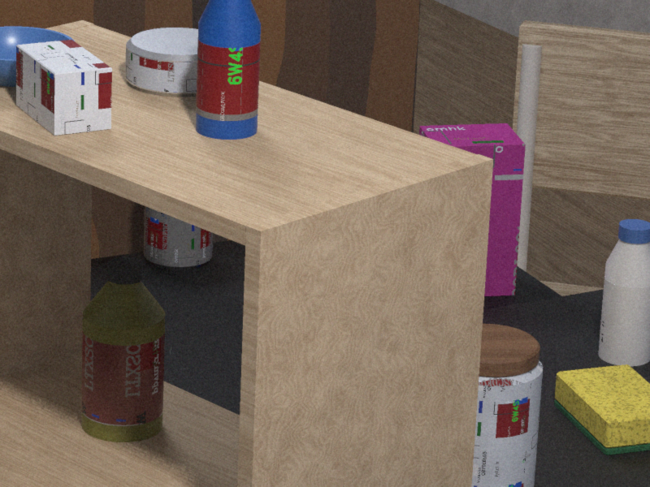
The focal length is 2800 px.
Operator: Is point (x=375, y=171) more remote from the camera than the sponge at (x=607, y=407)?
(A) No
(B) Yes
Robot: (A) No
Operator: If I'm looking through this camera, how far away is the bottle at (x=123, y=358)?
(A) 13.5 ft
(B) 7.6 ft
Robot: (B) 7.6 ft
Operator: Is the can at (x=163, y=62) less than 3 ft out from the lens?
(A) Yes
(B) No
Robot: (B) No
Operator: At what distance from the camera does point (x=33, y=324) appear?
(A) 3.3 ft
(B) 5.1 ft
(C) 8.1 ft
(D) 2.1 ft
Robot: (C) 8.1 ft
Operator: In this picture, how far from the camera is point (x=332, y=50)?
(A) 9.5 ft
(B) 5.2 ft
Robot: (A) 9.5 ft
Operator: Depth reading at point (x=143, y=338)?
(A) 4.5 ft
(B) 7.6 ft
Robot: (B) 7.6 ft
